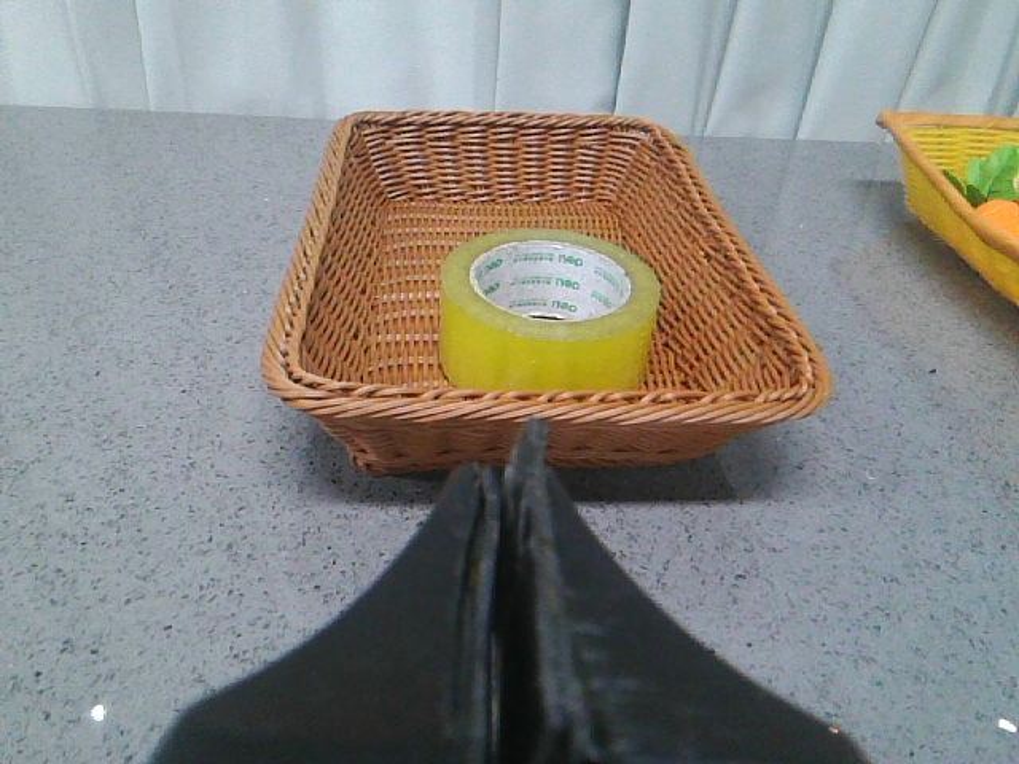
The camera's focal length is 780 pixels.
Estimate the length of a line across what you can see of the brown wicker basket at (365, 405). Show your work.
Physical size ≈ 24.4 cm
Opposite edges: (280, 297), (768, 278)
Apparent size = √((768 − 280)² + (297 − 278)²) = 488 px
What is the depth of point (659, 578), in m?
0.324
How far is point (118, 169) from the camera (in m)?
0.620
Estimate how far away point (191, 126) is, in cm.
70.7
